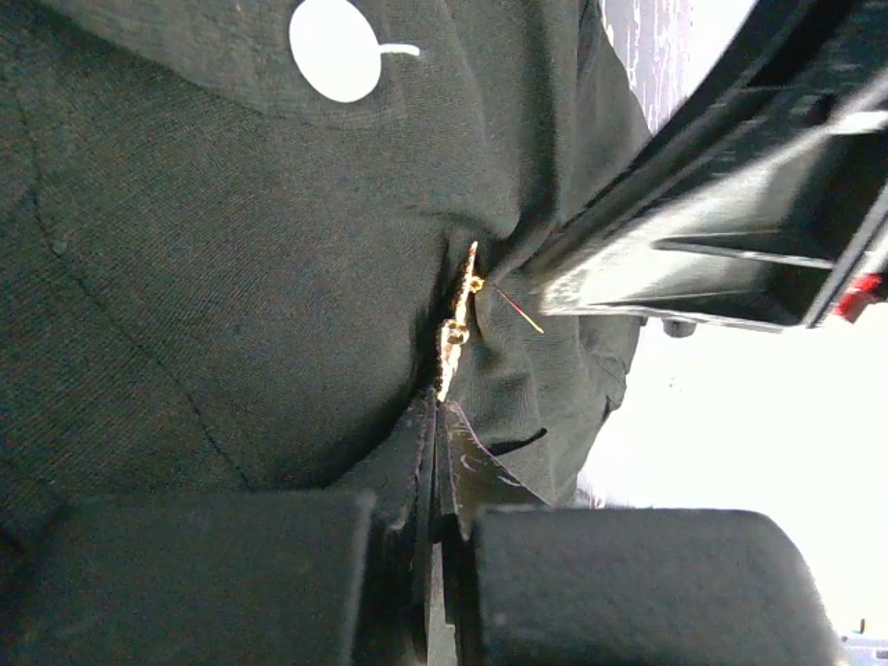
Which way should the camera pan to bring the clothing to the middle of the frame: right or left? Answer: Left
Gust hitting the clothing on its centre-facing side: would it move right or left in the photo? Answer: Left
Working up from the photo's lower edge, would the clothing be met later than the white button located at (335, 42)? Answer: No
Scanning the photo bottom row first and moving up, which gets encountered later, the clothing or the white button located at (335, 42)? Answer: The white button
